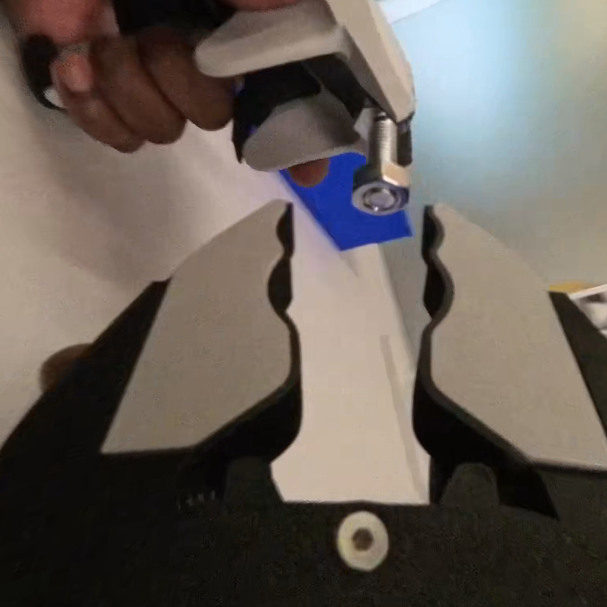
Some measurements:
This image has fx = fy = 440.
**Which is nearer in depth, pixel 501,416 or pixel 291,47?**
Pixel 501,416 sits closer.

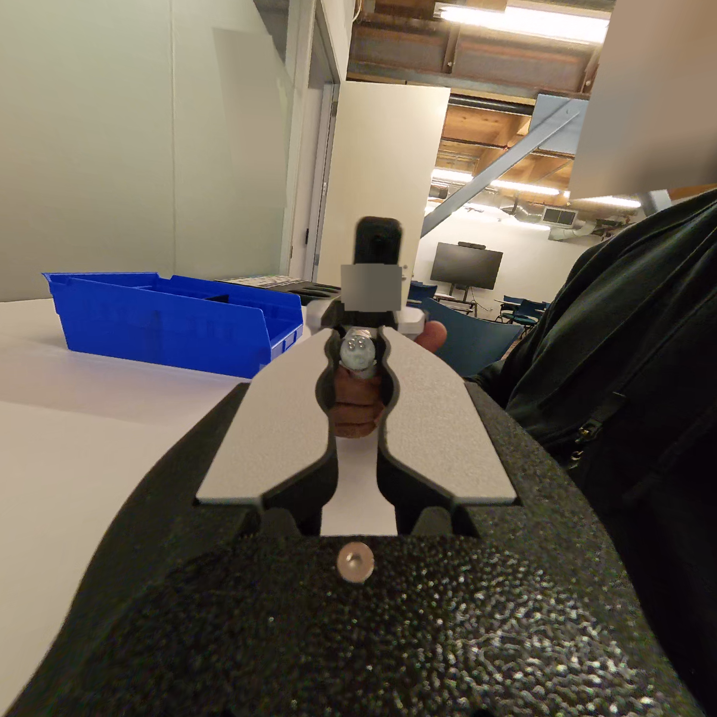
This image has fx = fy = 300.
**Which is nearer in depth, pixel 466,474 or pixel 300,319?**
Pixel 466,474 sits closer.

